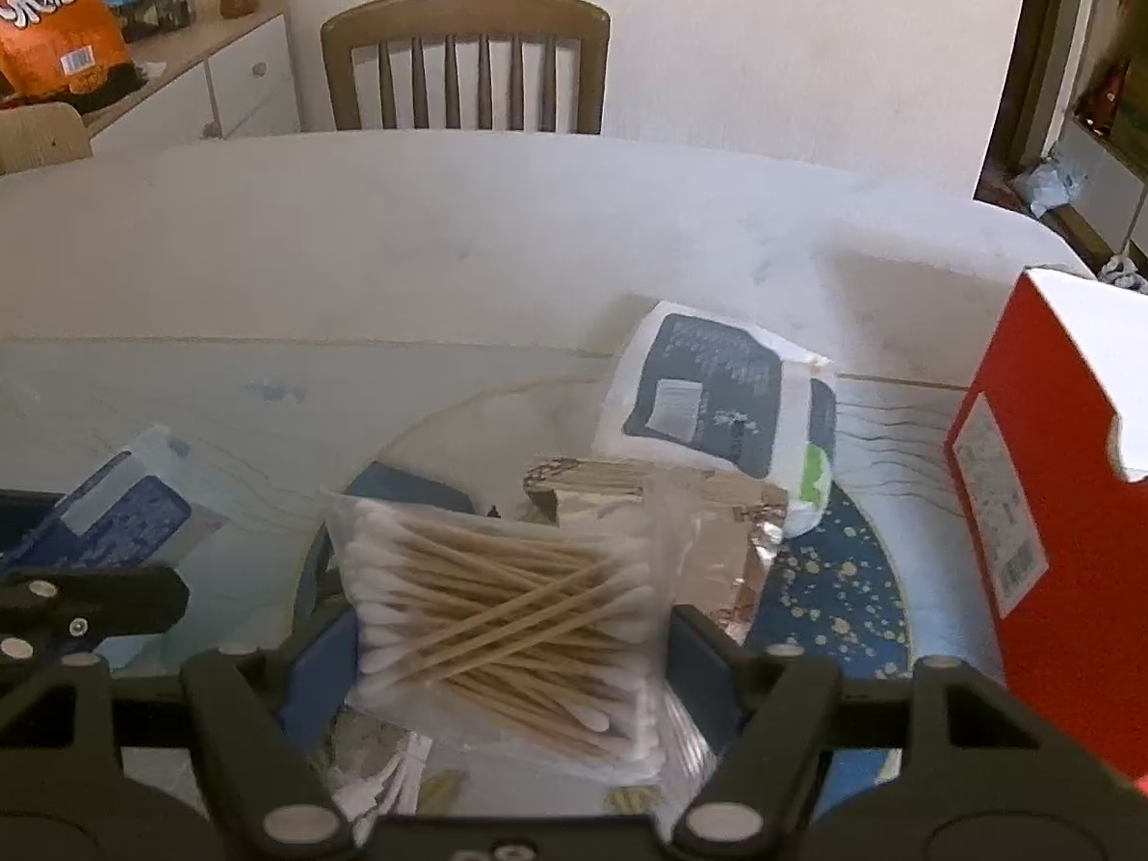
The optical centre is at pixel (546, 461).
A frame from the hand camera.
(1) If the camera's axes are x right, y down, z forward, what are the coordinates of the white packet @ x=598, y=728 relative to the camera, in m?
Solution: (0.014, 0.050, 0.125)
